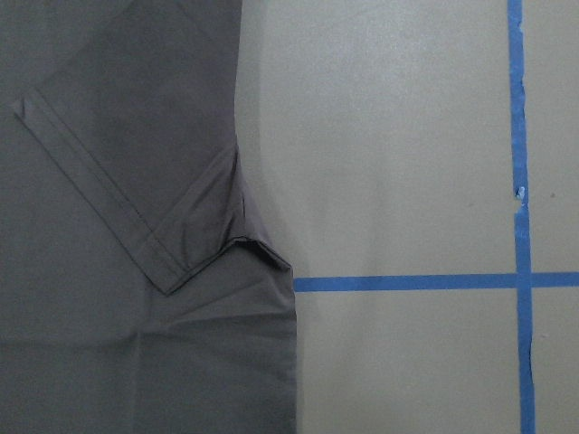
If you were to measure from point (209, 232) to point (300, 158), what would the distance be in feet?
0.267

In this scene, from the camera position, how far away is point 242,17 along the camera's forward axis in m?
0.297

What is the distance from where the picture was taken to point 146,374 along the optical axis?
287 millimetres

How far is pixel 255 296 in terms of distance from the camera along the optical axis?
28.5cm

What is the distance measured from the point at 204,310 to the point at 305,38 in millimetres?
202

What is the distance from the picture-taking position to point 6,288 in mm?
293

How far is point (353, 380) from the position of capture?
28.5 centimetres

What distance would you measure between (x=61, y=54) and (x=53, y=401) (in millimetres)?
246

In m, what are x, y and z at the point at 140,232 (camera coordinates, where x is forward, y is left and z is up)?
(0.289, 0.104, -0.012)

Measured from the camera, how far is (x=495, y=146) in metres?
0.287

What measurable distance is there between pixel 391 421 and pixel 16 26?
1.267ft

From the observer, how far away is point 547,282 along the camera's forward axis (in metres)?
0.283

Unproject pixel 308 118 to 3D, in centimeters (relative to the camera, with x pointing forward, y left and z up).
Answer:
(29.3, -1.3, 6.8)

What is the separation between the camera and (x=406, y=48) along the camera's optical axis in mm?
292

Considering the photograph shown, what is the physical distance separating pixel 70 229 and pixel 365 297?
0.212m

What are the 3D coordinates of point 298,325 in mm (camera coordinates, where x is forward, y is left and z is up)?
(288, -6, -76)

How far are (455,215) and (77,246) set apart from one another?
26.3 cm

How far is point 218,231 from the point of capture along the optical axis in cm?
28.5
